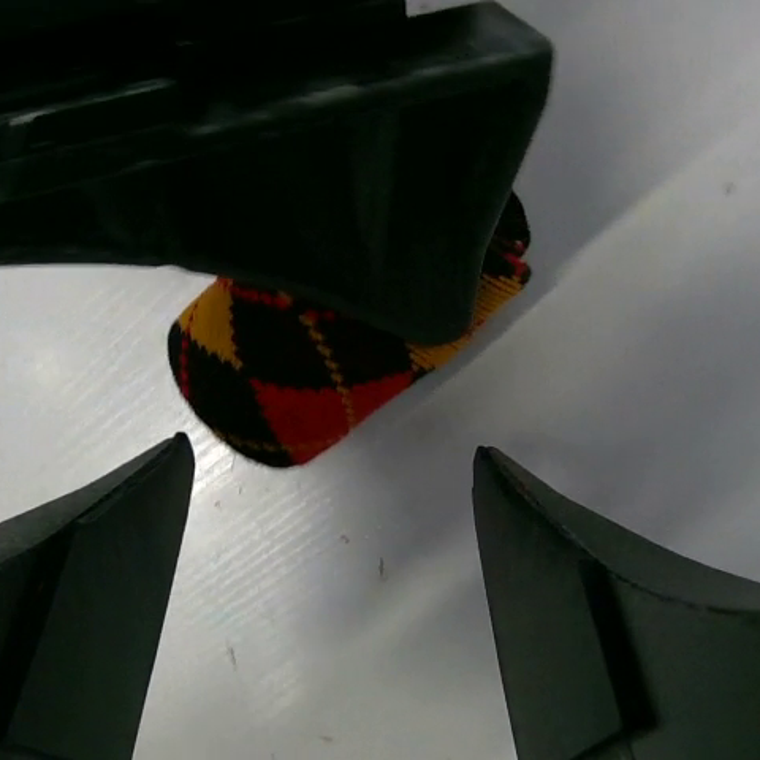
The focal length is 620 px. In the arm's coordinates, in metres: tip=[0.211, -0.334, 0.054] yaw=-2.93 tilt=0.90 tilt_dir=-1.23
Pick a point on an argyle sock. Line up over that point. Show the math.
Argyle sock: at (304, 380)
Where the gripper would land: (360, 443)
Offset right in the picture ≈ -0.005 m
Offset up in the picture ≈ 0.019 m
Picture right, in the arm's axes = (cos(yaw), sin(yaw)) = (cos(-2.93), sin(-2.93)) = (-0.978, -0.210)
Picture up, in the arm's axes = (-sin(yaw), cos(yaw)) = (0.210, -0.978)
Move = offset right × picture right + offset up × picture up = -0.005 × (-0.978, -0.210) + 0.019 × (0.210, -0.978) = (0.009, -0.018) m
Target = tip + move = (0.211, -0.334) + (0.009, -0.018) = (0.220, -0.352) m
Length of the move = √(0.009² + (-0.018)²) = 0.02012 m
Lined up before the move (within 0.02 m)? 0.02012 ≥ 0.02, so no
